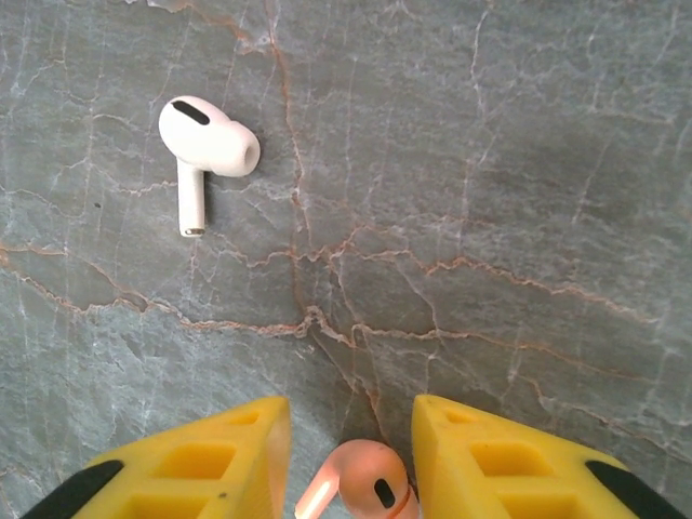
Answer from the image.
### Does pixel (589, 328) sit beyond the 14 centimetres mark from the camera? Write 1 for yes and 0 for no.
0

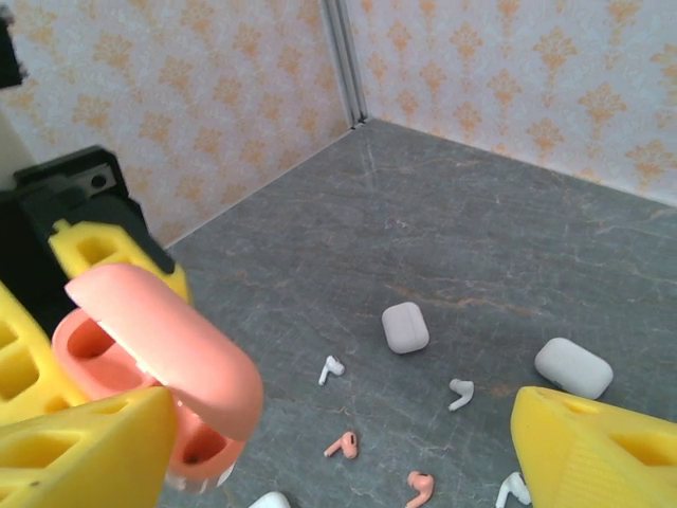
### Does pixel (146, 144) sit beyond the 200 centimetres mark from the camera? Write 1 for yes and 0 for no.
0

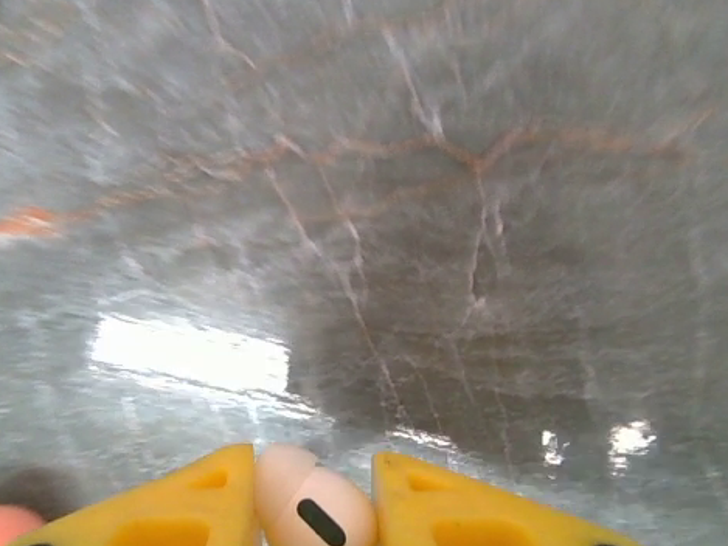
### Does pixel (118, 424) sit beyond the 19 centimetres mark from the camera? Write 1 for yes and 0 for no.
0

